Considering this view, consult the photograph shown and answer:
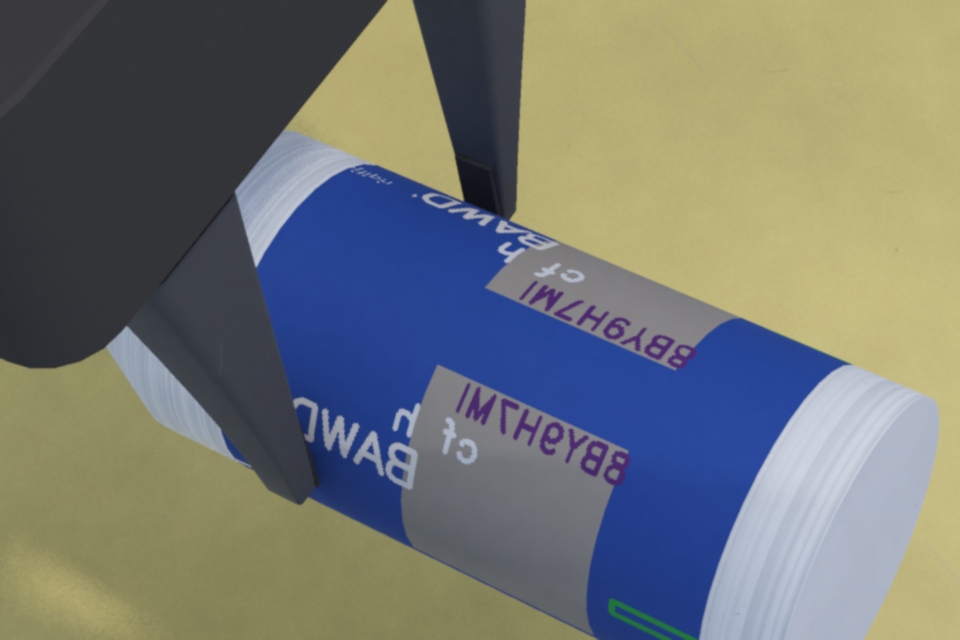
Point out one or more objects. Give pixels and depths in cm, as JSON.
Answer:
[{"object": "bottle", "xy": [566, 417], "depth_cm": 42.2}]

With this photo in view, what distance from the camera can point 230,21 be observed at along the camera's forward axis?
34.3cm

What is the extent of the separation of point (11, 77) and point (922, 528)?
0.31 meters

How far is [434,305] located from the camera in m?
0.44

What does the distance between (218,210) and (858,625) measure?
0.16m

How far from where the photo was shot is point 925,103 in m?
0.60

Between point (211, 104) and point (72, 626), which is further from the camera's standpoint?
point (72, 626)

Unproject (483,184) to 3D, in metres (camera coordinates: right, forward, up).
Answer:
(0.001, 0.469, 0.026)

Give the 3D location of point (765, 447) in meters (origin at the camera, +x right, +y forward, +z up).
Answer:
(0.049, 0.410, -0.022)

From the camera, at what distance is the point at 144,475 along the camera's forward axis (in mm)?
570

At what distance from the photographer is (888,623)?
55.7 cm

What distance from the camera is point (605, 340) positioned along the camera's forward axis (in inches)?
16.81

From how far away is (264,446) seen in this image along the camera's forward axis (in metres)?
0.42

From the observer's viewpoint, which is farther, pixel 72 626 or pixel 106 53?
pixel 72 626

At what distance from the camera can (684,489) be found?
41.2 centimetres

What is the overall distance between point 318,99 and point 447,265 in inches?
6.79

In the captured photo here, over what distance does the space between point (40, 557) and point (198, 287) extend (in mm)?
208

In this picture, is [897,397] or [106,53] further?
[897,397]
